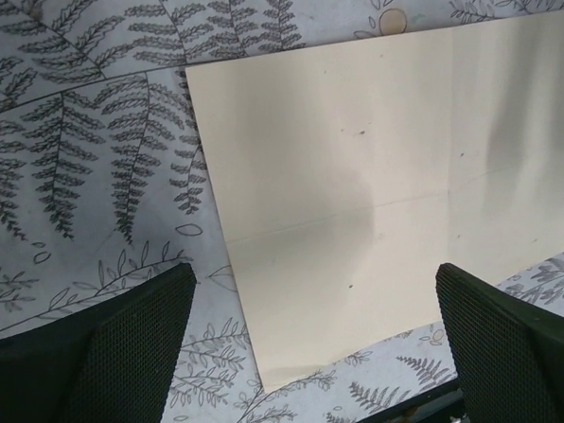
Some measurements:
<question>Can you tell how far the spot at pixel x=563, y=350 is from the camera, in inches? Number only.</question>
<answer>2.7</answer>
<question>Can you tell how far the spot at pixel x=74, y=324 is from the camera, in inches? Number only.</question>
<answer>3.7</answer>
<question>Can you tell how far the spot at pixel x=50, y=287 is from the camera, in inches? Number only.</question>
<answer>5.6</answer>
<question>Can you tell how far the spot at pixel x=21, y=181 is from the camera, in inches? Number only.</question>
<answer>5.1</answer>
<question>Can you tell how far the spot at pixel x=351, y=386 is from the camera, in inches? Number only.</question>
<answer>8.1</answer>
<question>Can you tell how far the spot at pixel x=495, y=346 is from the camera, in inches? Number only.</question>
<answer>3.8</answer>
